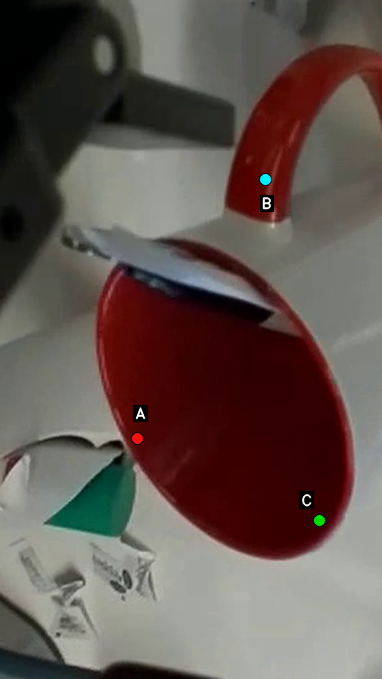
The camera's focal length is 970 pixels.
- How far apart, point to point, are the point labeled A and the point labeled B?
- 8.9 cm
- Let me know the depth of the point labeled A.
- 28.1 cm
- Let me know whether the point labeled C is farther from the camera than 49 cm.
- no
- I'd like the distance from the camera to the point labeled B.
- 23.0 cm
